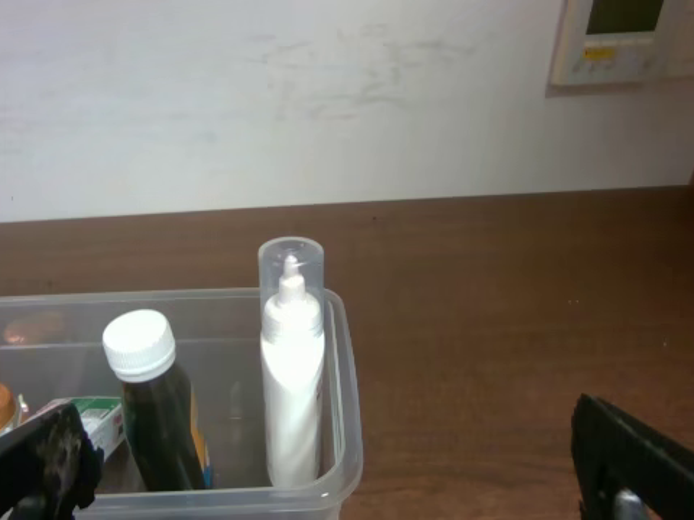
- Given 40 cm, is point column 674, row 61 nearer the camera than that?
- No.
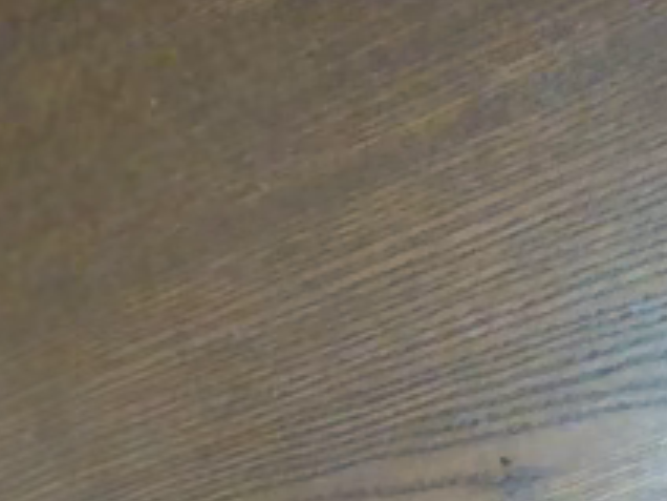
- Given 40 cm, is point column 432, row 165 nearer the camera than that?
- Yes.
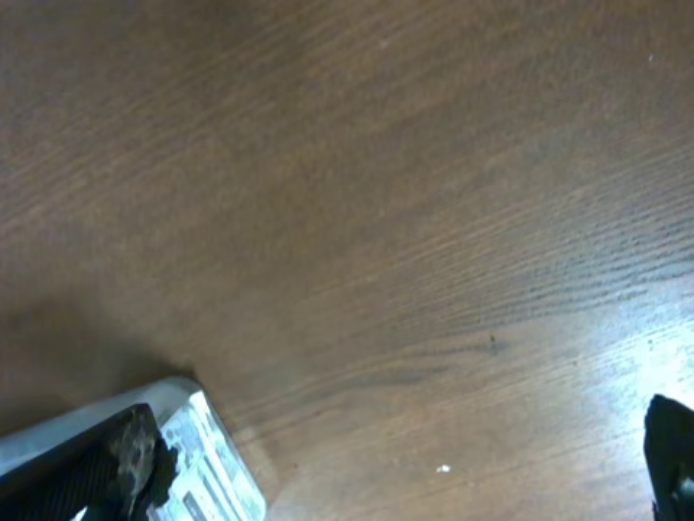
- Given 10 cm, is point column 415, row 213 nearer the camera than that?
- No.
